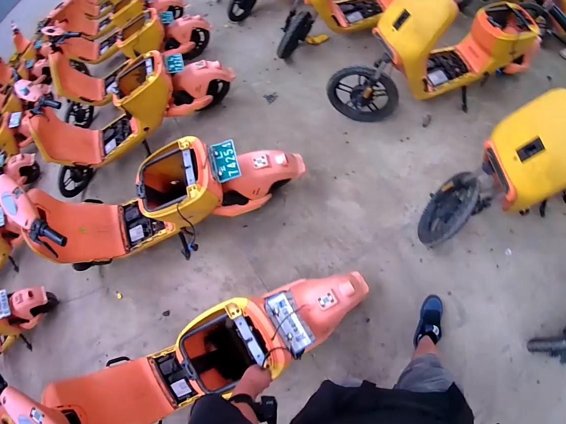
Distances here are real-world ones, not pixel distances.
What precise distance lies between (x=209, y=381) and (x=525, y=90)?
2.144 m

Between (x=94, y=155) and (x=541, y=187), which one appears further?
(x=94, y=155)

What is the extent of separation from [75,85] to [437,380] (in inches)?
106.72

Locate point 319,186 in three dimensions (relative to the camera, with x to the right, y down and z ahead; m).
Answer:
(0.180, -0.125, 1.516)

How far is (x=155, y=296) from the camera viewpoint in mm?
1508

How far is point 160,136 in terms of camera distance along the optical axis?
6.090 feet

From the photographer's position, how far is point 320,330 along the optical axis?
98.7 centimetres

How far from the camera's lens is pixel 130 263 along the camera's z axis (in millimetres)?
1609

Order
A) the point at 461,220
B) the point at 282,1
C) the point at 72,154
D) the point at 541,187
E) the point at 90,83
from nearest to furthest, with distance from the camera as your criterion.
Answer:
the point at 541,187 → the point at 461,220 → the point at 72,154 → the point at 90,83 → the point at 282,1

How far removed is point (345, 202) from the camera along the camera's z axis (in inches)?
57.52

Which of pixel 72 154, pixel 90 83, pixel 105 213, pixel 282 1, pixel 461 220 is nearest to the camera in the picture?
pixel 461 220

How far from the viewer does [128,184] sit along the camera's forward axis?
1873 millimetres

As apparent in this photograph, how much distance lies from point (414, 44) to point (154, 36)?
161.6cm

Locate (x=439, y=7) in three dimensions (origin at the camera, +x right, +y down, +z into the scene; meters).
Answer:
(0.497, -0.713, 0.791)

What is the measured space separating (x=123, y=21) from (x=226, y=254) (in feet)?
7.035

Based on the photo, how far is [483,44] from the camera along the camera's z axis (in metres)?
1.096

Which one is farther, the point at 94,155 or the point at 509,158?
the point at 94,155

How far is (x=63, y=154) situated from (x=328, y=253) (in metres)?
1.749

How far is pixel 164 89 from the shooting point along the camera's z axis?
4.811 feet

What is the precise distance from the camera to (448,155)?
4.680 ft

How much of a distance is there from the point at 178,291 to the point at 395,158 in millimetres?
1292

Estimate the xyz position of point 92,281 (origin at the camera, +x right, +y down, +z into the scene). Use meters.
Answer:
(-1.213, 0.411, 1.647)

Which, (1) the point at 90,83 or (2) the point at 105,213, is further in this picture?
(1) the point at 90,83
